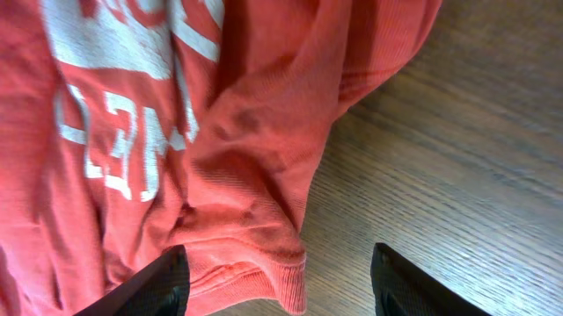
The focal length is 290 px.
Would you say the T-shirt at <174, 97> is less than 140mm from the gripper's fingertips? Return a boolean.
True
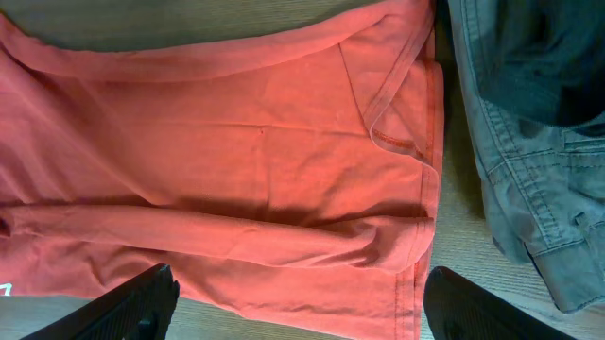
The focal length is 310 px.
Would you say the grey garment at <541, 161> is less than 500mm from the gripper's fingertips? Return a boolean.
True
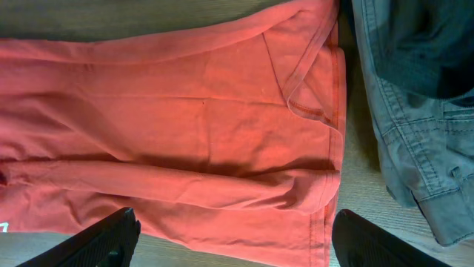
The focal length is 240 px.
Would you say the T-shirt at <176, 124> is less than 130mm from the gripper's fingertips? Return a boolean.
False
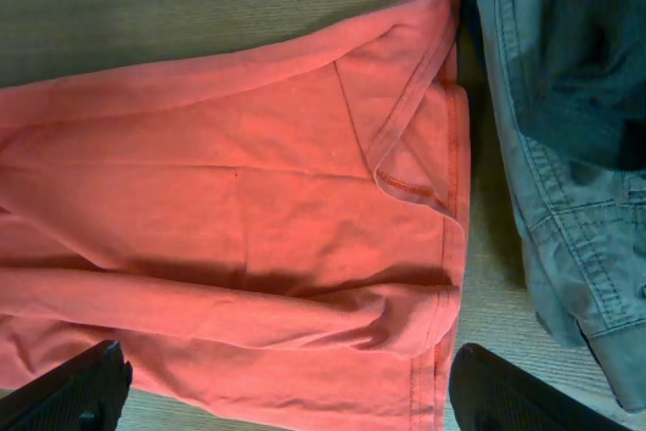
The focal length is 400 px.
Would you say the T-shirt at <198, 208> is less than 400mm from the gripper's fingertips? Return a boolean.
True
